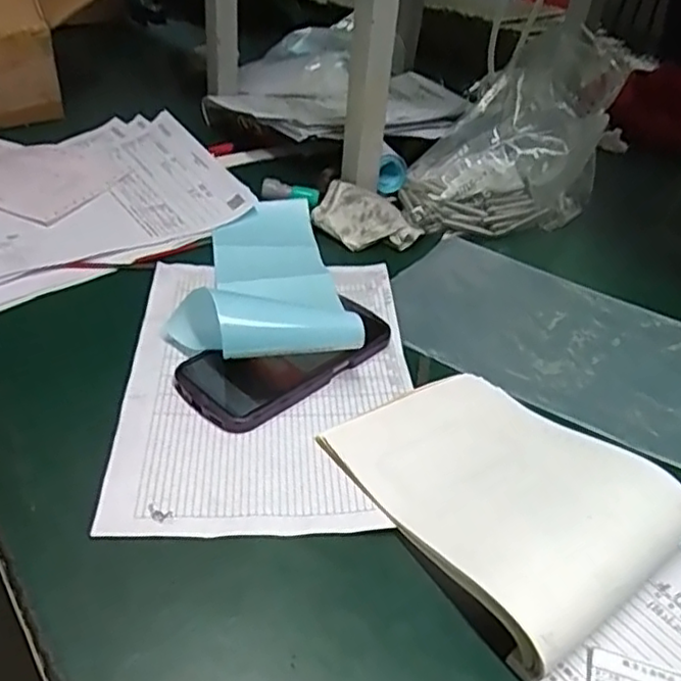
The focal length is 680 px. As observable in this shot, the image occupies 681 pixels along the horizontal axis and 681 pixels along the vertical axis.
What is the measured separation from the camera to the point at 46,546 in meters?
0.378

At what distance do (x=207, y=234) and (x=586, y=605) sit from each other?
0.486 meters

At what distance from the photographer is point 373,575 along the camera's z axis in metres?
0.377

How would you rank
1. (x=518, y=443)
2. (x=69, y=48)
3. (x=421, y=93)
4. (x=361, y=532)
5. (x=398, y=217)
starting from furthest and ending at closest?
1. (x=69, y=48)
2. (x=421, y=93)
3. (x=398, y=217)
4. (x=518, y=443)
5. (x=361, y=532)

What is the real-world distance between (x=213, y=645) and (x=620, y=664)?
21.0 centimetres

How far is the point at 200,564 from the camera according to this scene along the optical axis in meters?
0.379

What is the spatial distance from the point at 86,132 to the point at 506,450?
0.648 metres

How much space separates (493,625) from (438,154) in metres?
0.537

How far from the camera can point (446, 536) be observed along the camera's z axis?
388 mm

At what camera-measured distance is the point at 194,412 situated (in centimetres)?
47.4

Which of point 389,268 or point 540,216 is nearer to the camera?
point 389,268

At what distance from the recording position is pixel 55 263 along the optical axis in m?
0.611

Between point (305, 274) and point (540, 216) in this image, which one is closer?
point (305, 274)

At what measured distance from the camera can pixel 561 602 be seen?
343 millimetres

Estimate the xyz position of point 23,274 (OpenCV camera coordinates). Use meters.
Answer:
(-0.277, -0.058, 0.595)

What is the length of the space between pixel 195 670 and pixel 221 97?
0.780 meters

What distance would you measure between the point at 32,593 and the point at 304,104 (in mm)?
709

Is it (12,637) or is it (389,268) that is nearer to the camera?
(389,268)

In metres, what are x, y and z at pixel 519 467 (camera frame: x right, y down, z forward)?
(0.114, 0.081, 0.430)

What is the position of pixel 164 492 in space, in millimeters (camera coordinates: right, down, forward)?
(-109, 94, 417)

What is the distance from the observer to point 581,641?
0.352m

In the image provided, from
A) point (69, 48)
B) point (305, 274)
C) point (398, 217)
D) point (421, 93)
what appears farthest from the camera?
point (69, 48)

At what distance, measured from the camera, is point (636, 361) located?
57.3 centimetres
